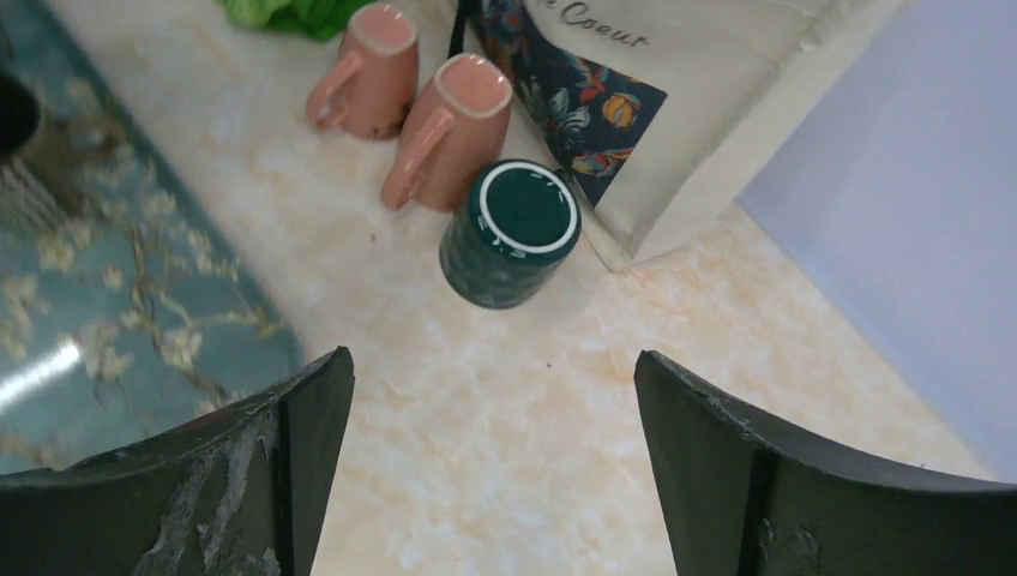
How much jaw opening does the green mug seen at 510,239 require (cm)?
Close to 7.3 centimeters.

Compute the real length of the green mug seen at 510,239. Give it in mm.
I'd guess 112 millimeters.

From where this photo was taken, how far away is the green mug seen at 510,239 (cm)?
About 33.6 centimeters.

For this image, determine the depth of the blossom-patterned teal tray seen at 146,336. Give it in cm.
Somewhere near 31.7 centimeters.

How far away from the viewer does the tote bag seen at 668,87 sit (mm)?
330 millimeters from the camera.

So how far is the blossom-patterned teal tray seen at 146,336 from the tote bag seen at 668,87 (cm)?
That's roughly 36.3 centimeters.

